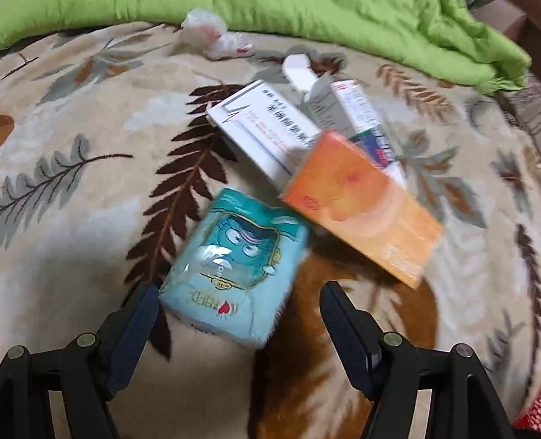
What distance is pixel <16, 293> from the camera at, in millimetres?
100 mm

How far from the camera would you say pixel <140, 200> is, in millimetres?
151 mm

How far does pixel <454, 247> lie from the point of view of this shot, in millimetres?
189 mm

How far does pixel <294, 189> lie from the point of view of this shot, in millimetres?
134 mm

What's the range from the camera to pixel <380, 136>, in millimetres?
175 mm

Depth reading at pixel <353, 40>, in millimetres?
345 mm

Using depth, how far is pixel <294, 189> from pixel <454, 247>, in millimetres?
160 mm

